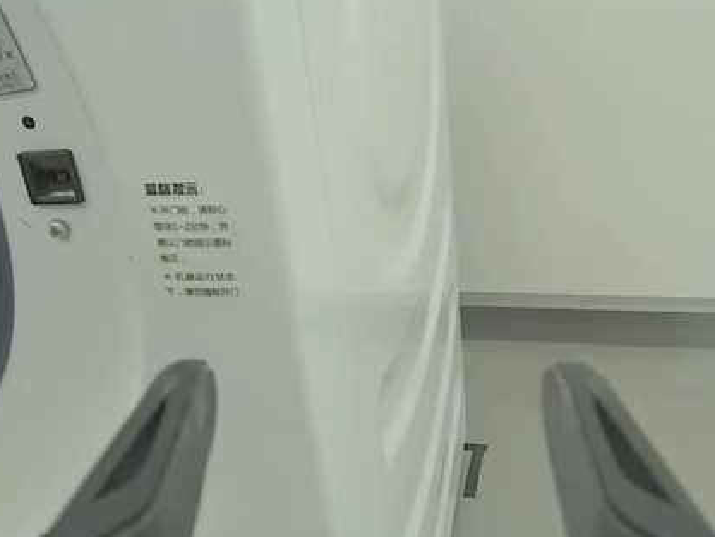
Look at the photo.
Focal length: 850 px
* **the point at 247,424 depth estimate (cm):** 34.5
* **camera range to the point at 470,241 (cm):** 100.5
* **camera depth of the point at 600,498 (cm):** 8.9
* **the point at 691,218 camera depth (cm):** 95.0
